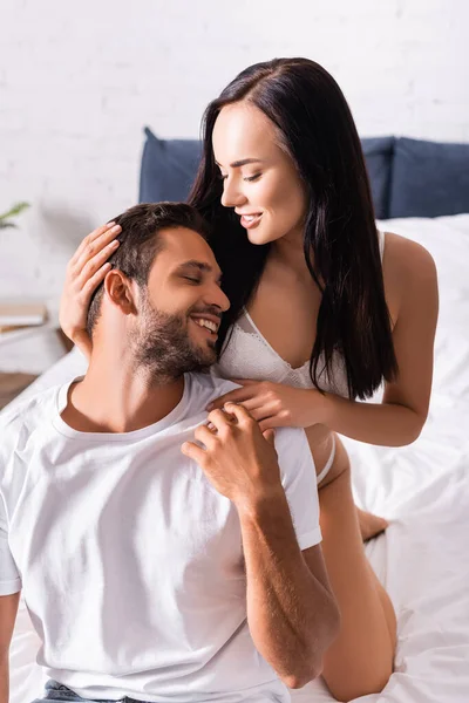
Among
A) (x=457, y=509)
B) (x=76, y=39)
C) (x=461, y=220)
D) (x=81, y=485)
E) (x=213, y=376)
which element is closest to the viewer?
(x=81, y=485)

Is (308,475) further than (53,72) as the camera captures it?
No

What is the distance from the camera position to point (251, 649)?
126 cm

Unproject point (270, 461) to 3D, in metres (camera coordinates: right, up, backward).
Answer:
(0.05, -0.15, -1.17)

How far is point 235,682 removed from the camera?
4.06 feet

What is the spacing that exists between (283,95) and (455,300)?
1.23 m

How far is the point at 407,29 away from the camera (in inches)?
114

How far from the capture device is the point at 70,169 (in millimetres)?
3252

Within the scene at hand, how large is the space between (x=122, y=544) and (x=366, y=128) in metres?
2.14

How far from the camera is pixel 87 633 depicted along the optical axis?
4.08 feet

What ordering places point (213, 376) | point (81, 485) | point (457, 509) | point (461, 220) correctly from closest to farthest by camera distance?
1. point (81, 485)
2. point (213, 376)
3. point (457, 509)
4. point (461, 220)

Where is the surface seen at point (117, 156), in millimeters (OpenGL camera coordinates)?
(-427, 714, -3215)

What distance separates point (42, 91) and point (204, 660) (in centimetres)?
247

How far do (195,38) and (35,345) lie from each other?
1281 millimetres

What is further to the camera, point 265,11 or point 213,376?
point 265,11

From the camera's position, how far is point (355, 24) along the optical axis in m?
2.92

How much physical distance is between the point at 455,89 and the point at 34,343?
178 centimetres

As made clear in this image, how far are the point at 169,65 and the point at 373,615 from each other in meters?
2.18

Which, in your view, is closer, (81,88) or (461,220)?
(461,220)

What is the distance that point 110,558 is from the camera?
48.8 inches

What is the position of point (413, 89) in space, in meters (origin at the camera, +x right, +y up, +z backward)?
(0.60, 0.88, -2.95)

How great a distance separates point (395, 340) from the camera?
164 centimetres

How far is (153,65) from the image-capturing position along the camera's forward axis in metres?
3.10
